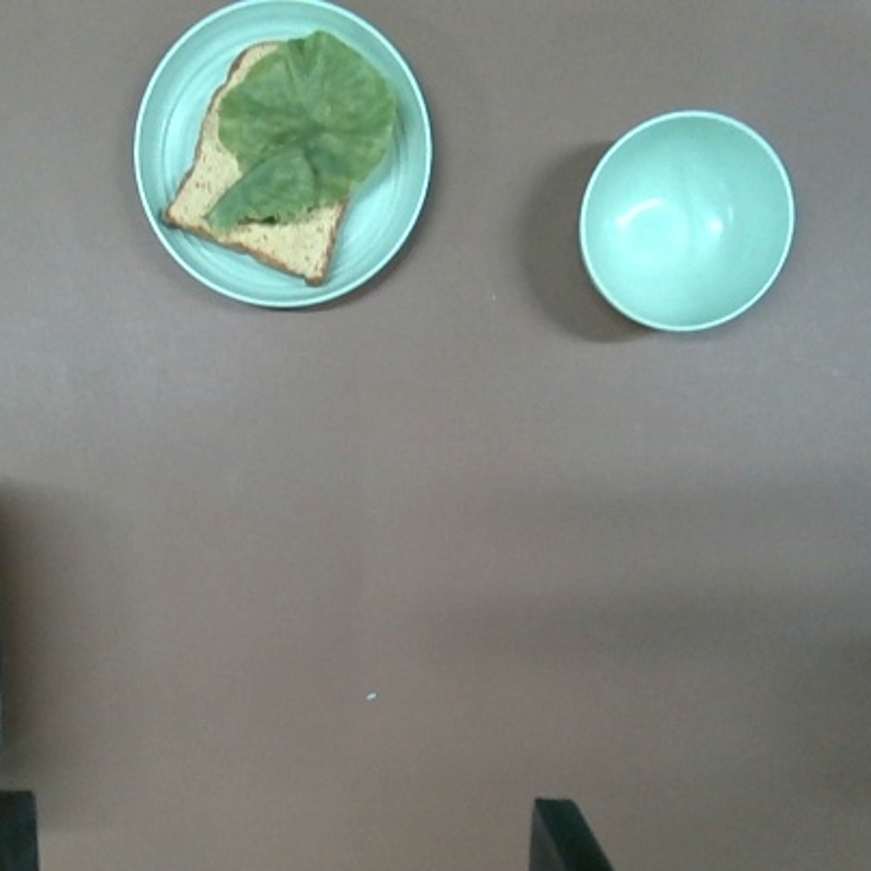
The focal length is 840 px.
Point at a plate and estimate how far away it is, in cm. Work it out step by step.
Location: (390, 199)
Edges: (135, 153), (431, 153)
Apparent span = 431 − 135 = 296 px
True span ≈ 19.8 cm
Distance = focal length × true span / apparent span = 840 × 19.8 / 296 = 56.2 cm
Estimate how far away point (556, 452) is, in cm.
60.2
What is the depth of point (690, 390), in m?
0.594
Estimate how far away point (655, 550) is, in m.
0.610
